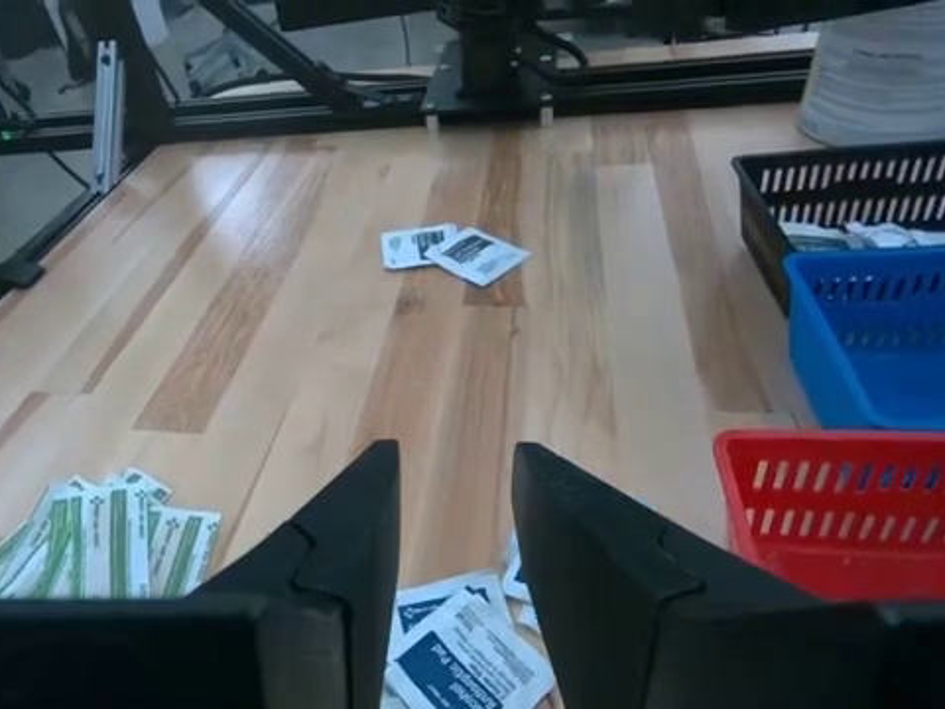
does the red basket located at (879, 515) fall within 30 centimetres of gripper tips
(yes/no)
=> Yes
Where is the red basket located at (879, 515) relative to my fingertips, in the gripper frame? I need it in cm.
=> Right: 16.8 centimetres; down: 8.3 centimetres; forward: 10.3 centimetres
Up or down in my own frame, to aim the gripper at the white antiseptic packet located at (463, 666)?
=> Down
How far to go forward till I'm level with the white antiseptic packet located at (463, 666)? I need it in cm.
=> 8.3 centimetres
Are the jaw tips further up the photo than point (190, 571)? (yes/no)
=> Yes
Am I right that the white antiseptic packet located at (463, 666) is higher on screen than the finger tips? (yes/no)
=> No
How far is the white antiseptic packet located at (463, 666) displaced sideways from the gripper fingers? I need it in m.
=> Right: 0.014 metres
